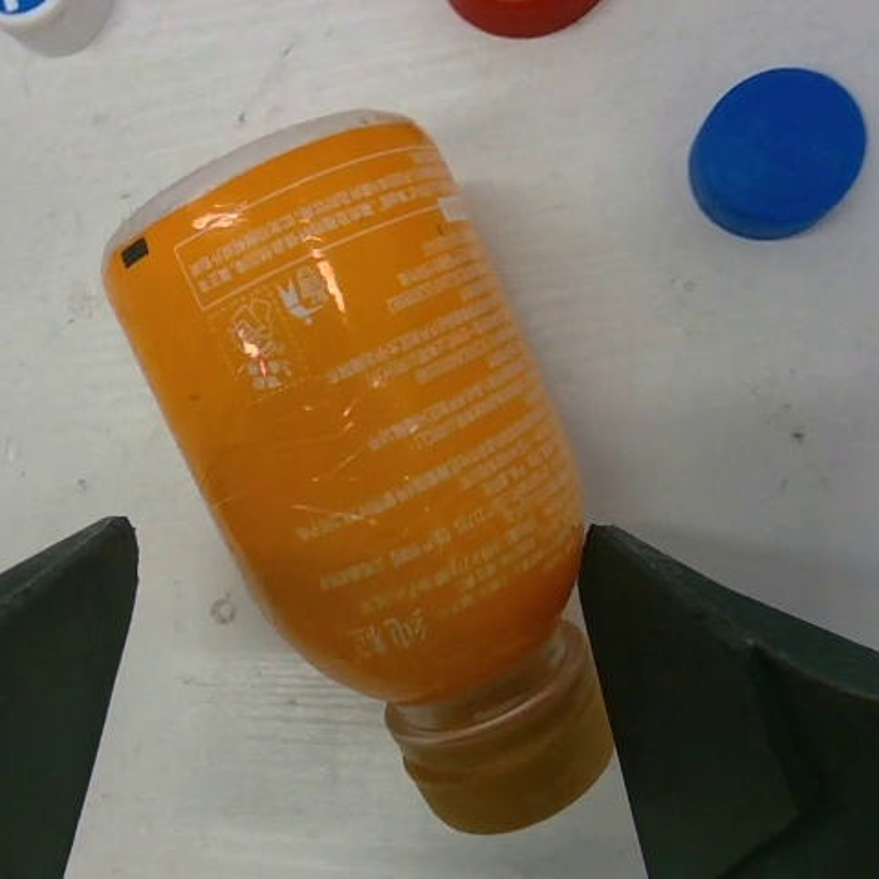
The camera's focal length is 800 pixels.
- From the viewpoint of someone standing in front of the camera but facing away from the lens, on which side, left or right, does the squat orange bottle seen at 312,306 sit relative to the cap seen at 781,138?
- Left
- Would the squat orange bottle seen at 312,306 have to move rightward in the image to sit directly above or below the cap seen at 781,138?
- Yes
